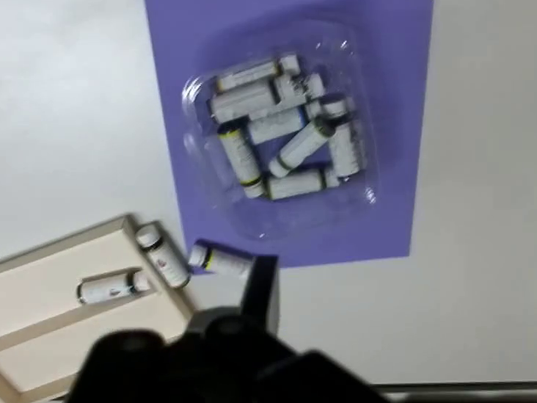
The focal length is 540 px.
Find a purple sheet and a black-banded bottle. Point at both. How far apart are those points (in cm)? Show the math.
Purple sheet: at (400, 193), depth ≈ 60.2 cm
Black-banded bottle: at (110, 287), depth ≈ 58.4 cm
Difference across the image ≈ 33.3 cm
Depth difference = 60.2 - 58.4 = 1.8 cm
Total distance = √(difference across the image² + depth difference²) = √(33.3² + 1.8²) = 33.3 cm
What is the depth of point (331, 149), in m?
0.532
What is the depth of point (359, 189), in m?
0.574
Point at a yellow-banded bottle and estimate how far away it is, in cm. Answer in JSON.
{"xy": [220, 260], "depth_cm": 58.9}
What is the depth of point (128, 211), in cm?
56.4
